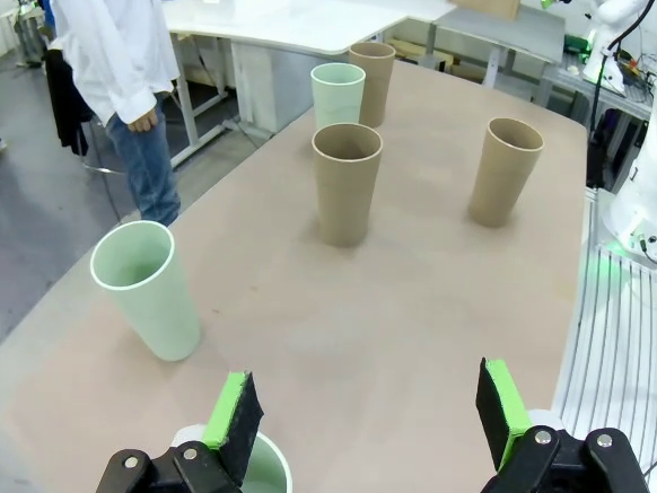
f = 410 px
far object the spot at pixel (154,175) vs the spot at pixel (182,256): the spot at pixel (154,175)
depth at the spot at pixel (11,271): 165.8 centimeters
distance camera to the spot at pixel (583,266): 75.5 centimeters
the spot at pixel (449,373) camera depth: 45.1 centimeters
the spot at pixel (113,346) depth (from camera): 46.2 centimeters
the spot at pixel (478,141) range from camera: 78.9 centimeters
